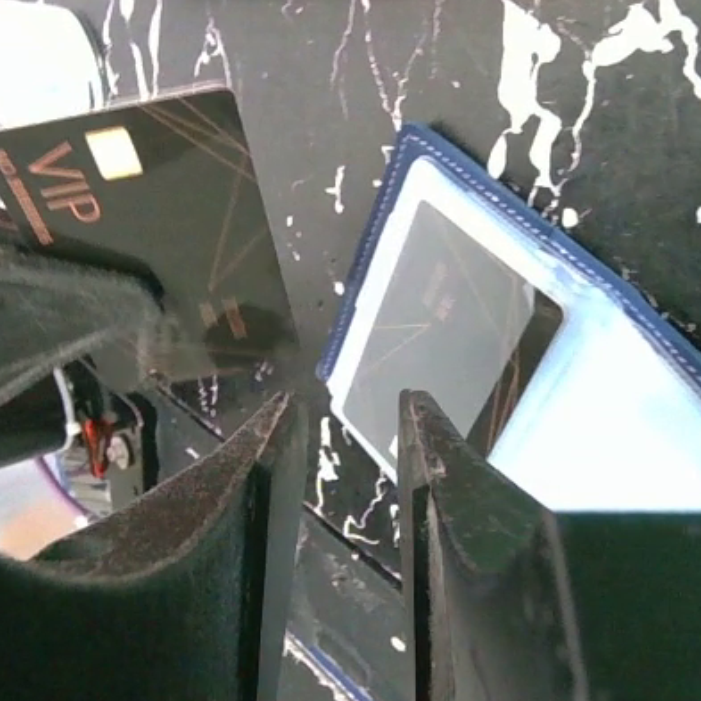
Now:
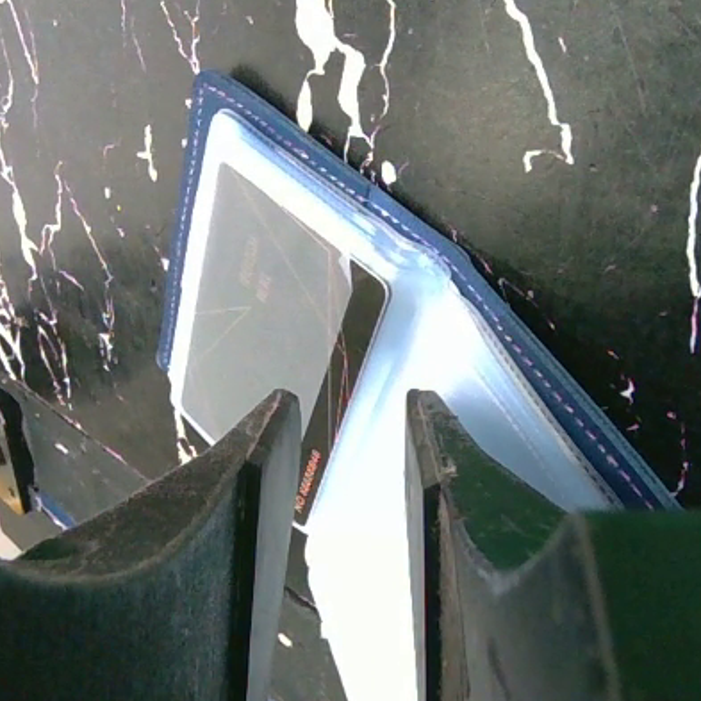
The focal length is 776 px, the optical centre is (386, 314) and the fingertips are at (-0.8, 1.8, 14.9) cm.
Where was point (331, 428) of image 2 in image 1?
[493, 432]
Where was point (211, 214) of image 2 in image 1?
[403, 243]
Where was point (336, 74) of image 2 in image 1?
[531, 133]
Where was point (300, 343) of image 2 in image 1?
[474, 357]
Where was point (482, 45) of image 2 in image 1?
[670, 118]
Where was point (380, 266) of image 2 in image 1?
[561, 295]
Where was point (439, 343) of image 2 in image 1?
[608, 361]
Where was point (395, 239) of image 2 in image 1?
[572, 274]
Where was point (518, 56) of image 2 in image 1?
out of view
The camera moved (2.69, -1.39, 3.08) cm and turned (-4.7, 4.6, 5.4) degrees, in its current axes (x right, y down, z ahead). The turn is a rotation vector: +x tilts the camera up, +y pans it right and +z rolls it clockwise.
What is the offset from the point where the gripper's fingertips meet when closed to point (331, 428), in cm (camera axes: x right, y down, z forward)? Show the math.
Same point in image 1: (493, 432)
Lens distortion: small
Corrected for the turn = (493, 432) rotated by (4.7, -4.6, -5.4) degrees = (437, 359)
Shift in x = 437 − 331 = 106 px
Pixels from centre = 437 − 386 = 51 px
Depth = (focal length × move right − pixels from centre × move ahead) / shift = (776 × 2.69 − 51 × 3.08) / 106 = (2087.44 − 157.08) / 106 = 1930.36 / 106 = 18.2 cm
Right of the camera = (x − centre x) × depth / focal length = (331 − 386) × 18.2 / 776 = -1.3 cm
Down from the camera = (y − centre y) × depth / focal length = (428 − 314) × 18.2 / 776 = 2.7 cm
Offset = (right, down, depth) − fingertips = (-1.3, 2.7, 18.2) − (-0.8, 1.8, 14.9) = (-0.5, 0.9, 3.3) cm
If I closed now, would that point be between the fingertips? no
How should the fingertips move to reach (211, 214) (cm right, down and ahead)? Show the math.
Same point in image 1: (403, 243)
Lens distortion: small
Corrected for the turn = (403, 243) rotated by (4.7, -4.6, -5.4) degrees = (331, 180)
Shift in x = 331 − 211 = 120 px
Pixels from centre = 331 − 386 = -55 px
Depth = (focal length × move right − pixels from centre × move ahead) / shift = (776 × 2.69 − (-55) × 3.08) / 120 = (2087.44 − (-169.4)) / 120 = 2256.84 / 120 = 18.8 cm
Right of the camera = (x − centre x) × depth / focal length = (211 − 386) × 18.8 / 776 = -4.2 cm
Down from the camera = (y − centre y) × depth / focal length = (214 − 314) × 18.8 / 776 = -2.4 cm
Offset = (right, down, depth) − fingertips = (-4.2, -2.4, 18.8) − (-0.8, 1.8, 14.9) = (-3.4, -4.2, 3.9) cm
If I closed now, would that point be between the fingertips? no
